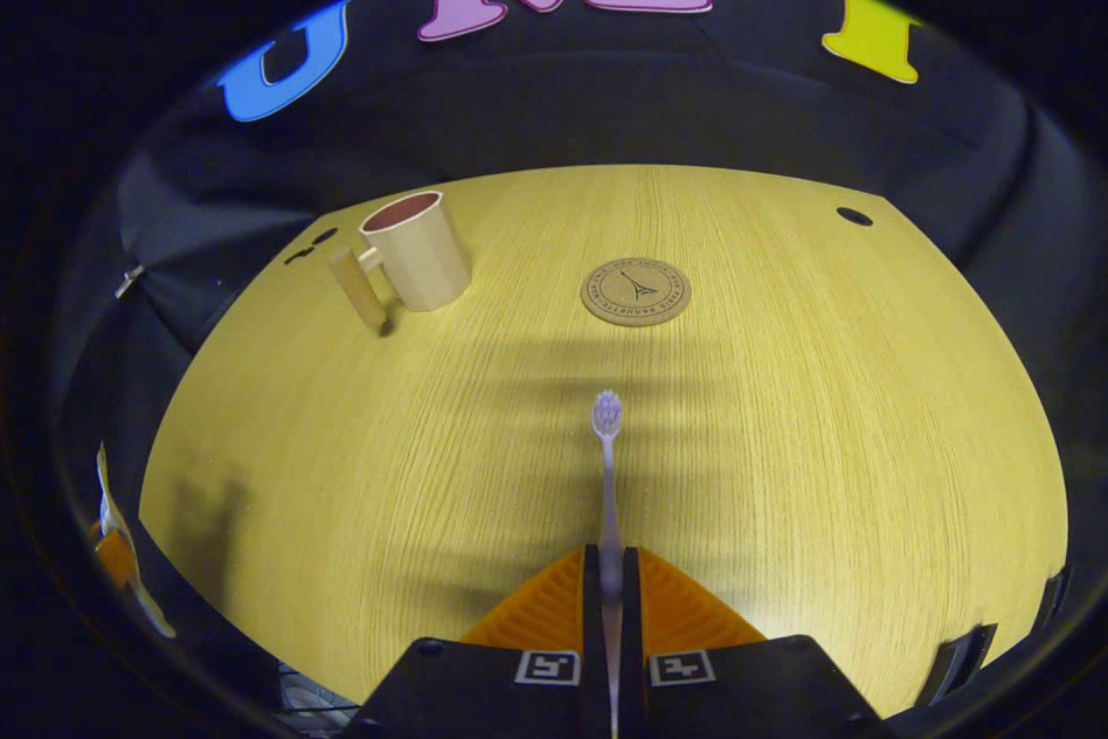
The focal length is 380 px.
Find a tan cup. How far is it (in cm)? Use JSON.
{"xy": [404, 230], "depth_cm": 23.9}
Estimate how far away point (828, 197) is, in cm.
41.4
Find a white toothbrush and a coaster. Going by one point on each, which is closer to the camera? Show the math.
White toothbrush: at (608, 406), depth: about 18.4 cm
Coaster: at (634, 295), depth: about 29.4 cm
Comparison: 18.4 < 29.4
Closer to the camera: white toothbrush
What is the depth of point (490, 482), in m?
0.21
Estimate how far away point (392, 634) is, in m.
0.15
